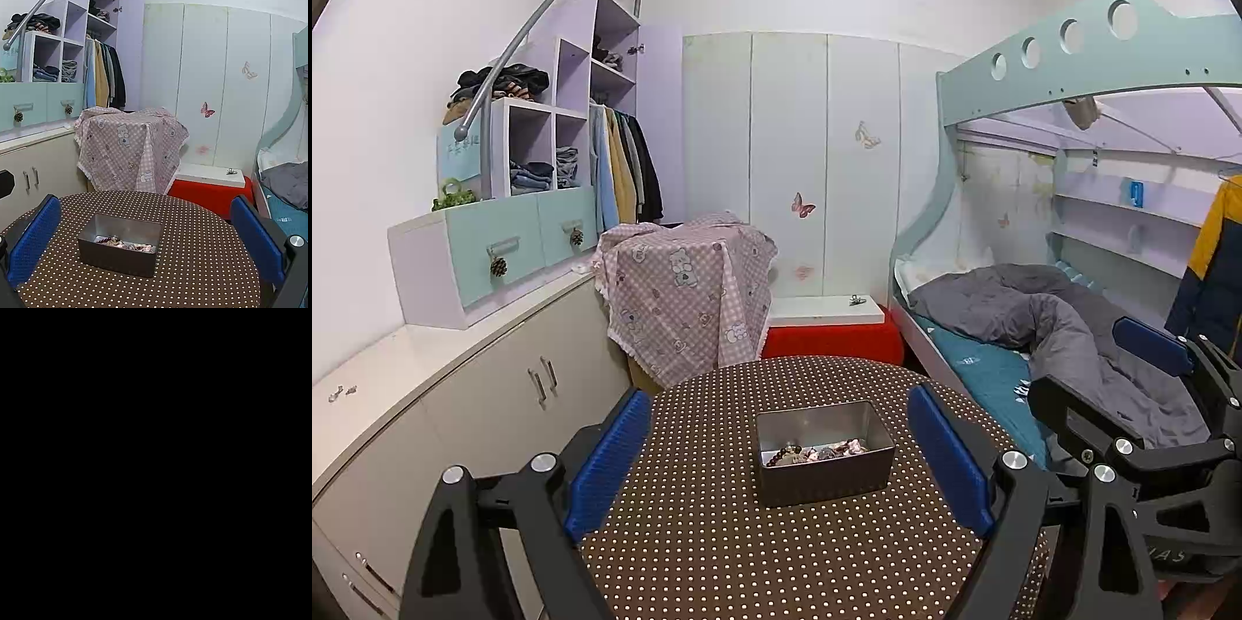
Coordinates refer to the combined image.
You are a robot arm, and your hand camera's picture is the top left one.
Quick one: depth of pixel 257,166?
164.7 cm
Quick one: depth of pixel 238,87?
162.5 cm
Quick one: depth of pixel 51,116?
114.2 cm
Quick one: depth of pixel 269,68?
149.9 cm
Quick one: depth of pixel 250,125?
167.9 cm
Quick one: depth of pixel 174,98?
180.3 cm
